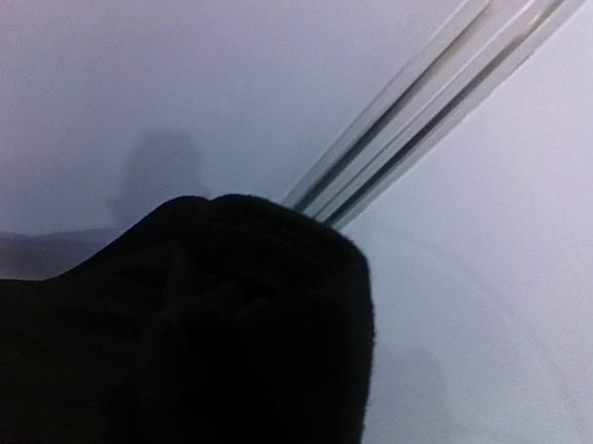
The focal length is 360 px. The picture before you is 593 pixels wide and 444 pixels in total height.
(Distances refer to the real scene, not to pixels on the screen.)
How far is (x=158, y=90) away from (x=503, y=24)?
17.5cm

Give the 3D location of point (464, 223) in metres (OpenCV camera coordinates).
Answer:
(0.088, 0.000, 0.171)

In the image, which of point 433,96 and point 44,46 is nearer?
point 44,46

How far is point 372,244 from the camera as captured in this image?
22.1cm

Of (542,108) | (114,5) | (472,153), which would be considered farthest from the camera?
(472,153)

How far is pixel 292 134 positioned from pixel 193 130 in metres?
0.056

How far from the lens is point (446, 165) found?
0.185 metres

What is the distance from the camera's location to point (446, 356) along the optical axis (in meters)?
0.167

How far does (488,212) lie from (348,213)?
0.096 meters

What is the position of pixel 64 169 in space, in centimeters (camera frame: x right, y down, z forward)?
(-12.6, -2.9, 16.4)

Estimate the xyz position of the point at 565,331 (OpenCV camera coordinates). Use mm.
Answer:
(118, 47, 119)

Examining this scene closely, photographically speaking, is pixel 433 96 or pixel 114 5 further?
pixel 433 96

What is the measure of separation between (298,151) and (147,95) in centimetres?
9.5

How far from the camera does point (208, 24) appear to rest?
128mm

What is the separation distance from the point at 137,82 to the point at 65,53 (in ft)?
0.119

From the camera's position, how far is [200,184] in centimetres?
20.7

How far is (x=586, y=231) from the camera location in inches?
4.67

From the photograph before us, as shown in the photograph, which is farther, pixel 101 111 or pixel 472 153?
pixel 472 153

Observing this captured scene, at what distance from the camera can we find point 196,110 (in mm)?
163

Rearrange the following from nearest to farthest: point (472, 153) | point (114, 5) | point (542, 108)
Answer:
point (114, 5) → point (542, 108) → point (472, 153)

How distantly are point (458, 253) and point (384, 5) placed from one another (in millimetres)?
128

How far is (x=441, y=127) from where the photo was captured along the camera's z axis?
18.4cm

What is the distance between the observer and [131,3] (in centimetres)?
10.9
